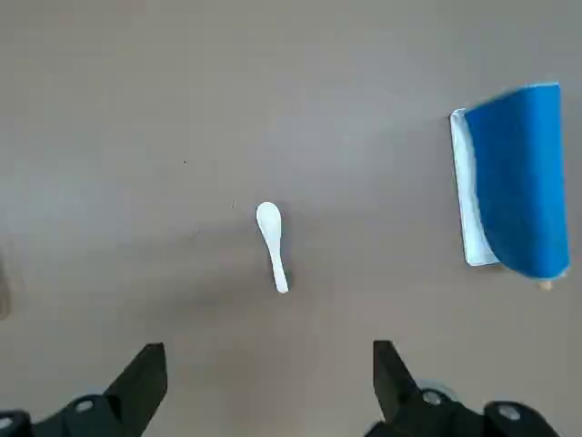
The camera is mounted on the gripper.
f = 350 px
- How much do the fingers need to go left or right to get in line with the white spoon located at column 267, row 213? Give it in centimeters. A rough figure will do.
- 3 centimeters left.
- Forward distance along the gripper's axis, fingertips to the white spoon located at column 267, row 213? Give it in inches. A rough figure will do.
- Approx. 15 inches.
